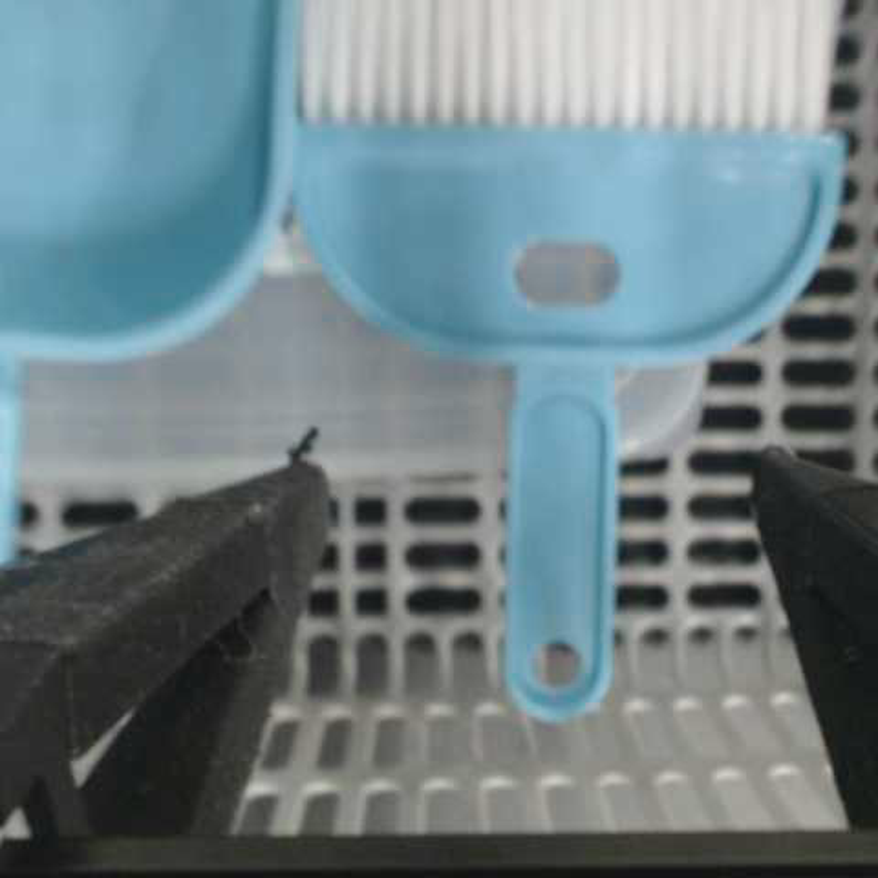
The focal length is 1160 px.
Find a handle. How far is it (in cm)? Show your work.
Pixel: (558, 551)
Edge pixels: (558, 719), (562, 366)
Apparent size = sqrt((562 - 558)^2 + (719 - 366)^2) = 353 px
Physical size: about 8.4 cm
Distance = focal length * physical size / apparent size = 1160 * 8.4 / 353 = 27.6 cm
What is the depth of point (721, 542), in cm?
37.2
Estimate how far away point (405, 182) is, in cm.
27.1
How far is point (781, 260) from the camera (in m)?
0.279
